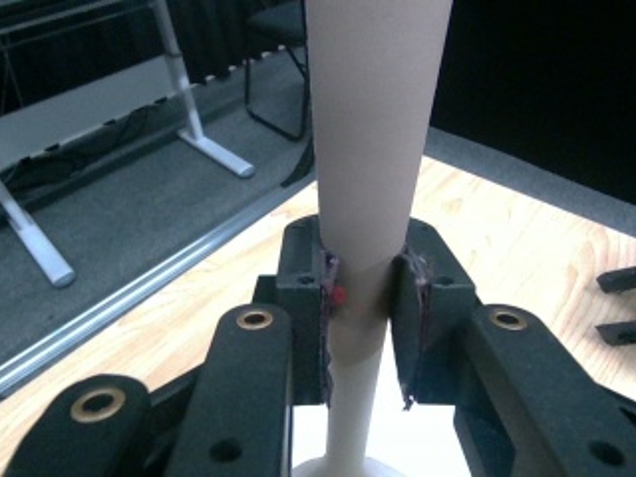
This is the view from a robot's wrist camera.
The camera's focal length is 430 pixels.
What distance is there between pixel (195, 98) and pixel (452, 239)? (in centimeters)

188.8 cm

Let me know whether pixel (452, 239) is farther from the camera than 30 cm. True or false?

true

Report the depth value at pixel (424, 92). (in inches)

2.6 in

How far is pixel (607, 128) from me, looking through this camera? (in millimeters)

946 mm

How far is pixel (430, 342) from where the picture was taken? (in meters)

0.079 m

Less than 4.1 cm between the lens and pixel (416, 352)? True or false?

false

